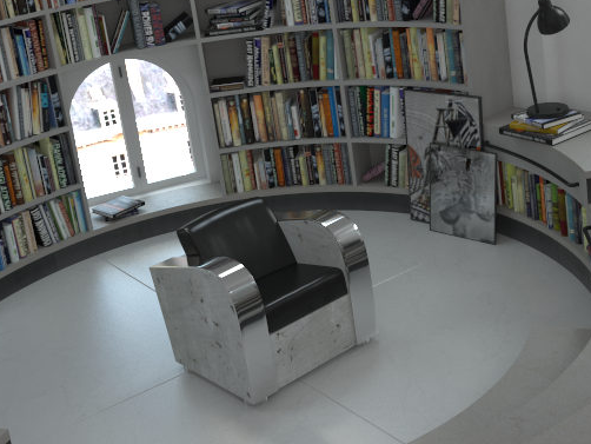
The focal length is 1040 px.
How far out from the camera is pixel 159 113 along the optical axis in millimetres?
33778

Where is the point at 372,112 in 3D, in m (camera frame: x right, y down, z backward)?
(0.50, -0.71, -6.75)

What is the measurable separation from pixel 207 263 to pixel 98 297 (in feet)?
5.35

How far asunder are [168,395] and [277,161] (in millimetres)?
2347

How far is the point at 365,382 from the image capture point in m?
5.03

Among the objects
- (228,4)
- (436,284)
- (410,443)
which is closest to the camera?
(410,443)

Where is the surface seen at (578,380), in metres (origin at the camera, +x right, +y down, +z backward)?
(1.09, 0.61, -4.16)

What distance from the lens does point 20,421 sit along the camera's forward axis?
16.8 feet

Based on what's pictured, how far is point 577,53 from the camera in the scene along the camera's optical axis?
602 cm

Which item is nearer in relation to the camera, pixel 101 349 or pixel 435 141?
pixel 101 349

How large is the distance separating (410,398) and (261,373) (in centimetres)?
68

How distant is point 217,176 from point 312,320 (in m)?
2.60

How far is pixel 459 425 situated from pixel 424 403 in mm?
509

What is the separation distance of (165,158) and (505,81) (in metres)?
28.4

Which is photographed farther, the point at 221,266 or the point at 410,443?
the point at 221,266

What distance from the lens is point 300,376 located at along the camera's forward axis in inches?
200

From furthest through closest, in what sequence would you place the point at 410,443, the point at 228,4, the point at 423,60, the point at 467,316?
the point at 228,4 > the point at 423,60 > the point at 467,316 > the point at 410,443

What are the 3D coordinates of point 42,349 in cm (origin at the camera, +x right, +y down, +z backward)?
(-138, 69, -580)

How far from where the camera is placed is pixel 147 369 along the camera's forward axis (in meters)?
5.44

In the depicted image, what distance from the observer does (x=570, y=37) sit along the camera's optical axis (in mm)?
6015

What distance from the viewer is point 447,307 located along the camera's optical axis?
5.60 meters

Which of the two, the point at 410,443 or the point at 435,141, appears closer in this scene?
the point at 410,443

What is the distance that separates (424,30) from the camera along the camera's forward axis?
21.0ft
